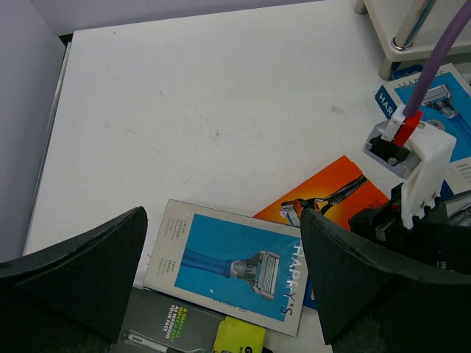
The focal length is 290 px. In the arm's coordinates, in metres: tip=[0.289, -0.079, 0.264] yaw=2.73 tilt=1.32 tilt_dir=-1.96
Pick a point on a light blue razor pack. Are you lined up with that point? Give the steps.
Light blue razor pack: at (228, 265)
Where the gripper would land if lowered straight down: (244, 268)
Gap right in the picture: about -0.019 m
Gap up in the picture: about 0.005 m
Picture right, in the arm's axes = (cos(yaw), sin(yaw)) = (cos(2.73), sin(2.73)) = (-0.916, 0.400)
Picture up, in the arm's axes = (-sin(yaw), cos(yaw)) = (-0.400, -0.916)
Move = gap right * picture right + gap up * picture up = -0.019 * (-0.916, 0.400) + 0.005 * (-0.400, -0.916) = (0.015, -0.012) m
New position = tip + move = (0.289, -0.079) + (0.015, -0.012) = (0.304, -0.091) m
Distance to move = sqrt(0.015^2 + (-0.012)^2) = 0.019 m
Lined up (within 0.02 m)? 0.019 < 0.02, so yes
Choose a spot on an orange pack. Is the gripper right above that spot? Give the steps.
Orange pack: at (333, 193)
Where the gripper would land if lowered straight down: (244, 268)
Gap right in the picture: about 0.116 m
Gap up in the picture: about 0.100 m
Picture right, in the arm's axes = (cos(yaw), sin(yaw)) = (cos(2.73), sin(2.73)) = (-0.916, 0.400)
Picture up, in the arm's axes = (-sin(yaw), cos(yaw)) = (-0.400, -0.916)
Move = gap right * picture right + gap up * picture up = 0.116 * (-0.916, 0.400) + 0.100 * (-0.400, -0.916) = (-0.146, -0.045) m
New position = tip + move = (0.289, -0.079) + (-0.146, -0.045) = (0.143, -0.124) m
Distance to move = sqrt((-0.146)^2 + (-0.045)^2) = 0.153 m
Lined up (within 0.02 m)? 0.153 >= 0.02, so no
